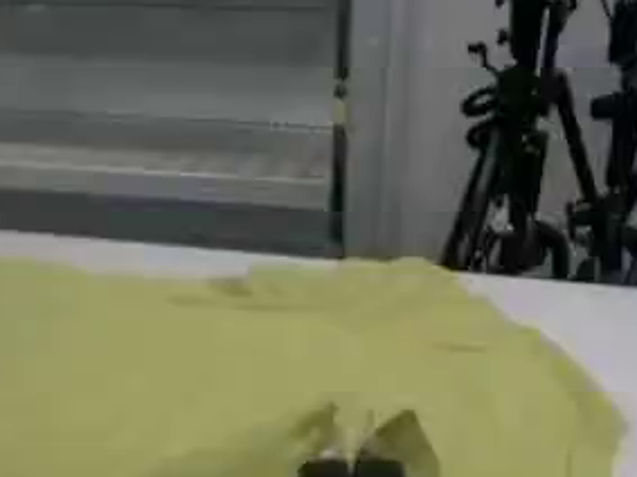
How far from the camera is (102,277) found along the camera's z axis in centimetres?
55.1

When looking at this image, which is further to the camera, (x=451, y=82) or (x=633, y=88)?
(x=451, y=82)

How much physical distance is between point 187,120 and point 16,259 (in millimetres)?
869

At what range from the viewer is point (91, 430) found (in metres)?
0.36

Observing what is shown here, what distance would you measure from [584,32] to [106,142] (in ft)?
2.93

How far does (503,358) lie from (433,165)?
3.631 feet

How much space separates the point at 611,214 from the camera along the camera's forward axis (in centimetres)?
109.9

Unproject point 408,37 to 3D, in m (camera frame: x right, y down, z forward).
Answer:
(0.174, -0.382, 1.472)

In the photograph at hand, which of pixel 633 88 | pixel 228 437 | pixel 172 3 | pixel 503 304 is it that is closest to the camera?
pixel 228 437

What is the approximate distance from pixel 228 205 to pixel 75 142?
0.30 meters

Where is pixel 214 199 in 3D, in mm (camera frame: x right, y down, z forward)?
(-147, -54, 1078)

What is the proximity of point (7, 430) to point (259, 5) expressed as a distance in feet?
3.63

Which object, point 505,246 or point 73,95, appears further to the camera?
point 73,95

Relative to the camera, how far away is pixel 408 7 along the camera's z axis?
1473 mm

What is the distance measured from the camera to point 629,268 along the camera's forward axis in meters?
1.13

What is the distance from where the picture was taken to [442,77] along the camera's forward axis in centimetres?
148.1

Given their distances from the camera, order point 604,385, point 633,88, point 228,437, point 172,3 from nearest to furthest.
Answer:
1. point 228,437
2. point 604,385
3. point 633,88
4. point 172,3

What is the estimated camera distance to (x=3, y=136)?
130.7cm

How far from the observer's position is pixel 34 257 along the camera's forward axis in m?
0.59

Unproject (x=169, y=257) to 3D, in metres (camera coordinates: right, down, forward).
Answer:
(-0.118, 0.016, 0.598)

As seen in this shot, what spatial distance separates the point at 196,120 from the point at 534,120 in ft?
2.18

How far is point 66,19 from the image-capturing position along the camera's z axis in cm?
142.8

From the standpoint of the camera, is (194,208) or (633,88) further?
(194,208)
